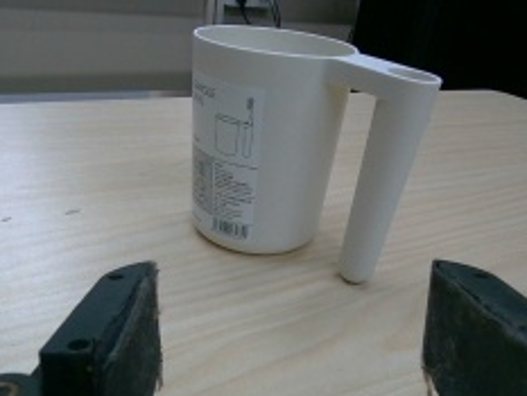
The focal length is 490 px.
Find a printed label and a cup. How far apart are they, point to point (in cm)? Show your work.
Printed label: at (227, 105), depth ≈ 20.9 cm
Cup: at (277, 75), depth ≈ 19.7 cm
Gap in the image plane ≈ 2.2 cm
Depth gap = 20.9 - 19.7 = 1.2 cm
Distance = √(gap in the image plane² + depth gap²) = √(2.2² + 1.2²) = 2.5 cm
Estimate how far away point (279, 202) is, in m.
0.230
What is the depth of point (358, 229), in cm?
22.0
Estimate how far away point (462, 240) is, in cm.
28.7
